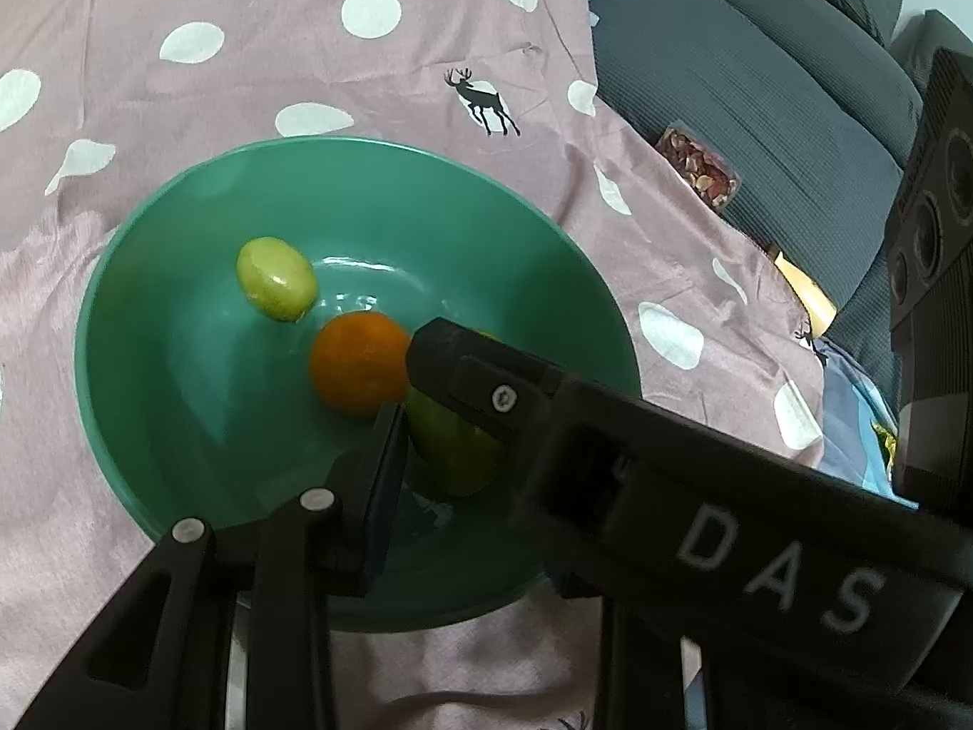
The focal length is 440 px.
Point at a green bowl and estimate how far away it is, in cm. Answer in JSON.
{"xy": [204, 416], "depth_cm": 15.7}
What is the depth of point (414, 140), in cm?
36.3
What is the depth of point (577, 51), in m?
0.52
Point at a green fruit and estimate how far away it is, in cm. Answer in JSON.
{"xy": [275, 277], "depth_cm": 19.2}
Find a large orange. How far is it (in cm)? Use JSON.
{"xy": [359, 348], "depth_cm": 16.7}
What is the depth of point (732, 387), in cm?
31.9
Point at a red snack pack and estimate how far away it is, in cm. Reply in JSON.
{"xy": [703, 168], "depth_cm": 48.5}
